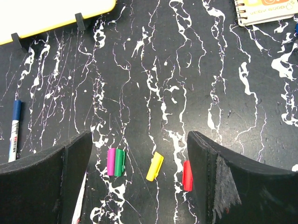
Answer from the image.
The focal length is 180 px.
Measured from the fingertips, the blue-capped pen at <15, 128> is 32.1 cm away.
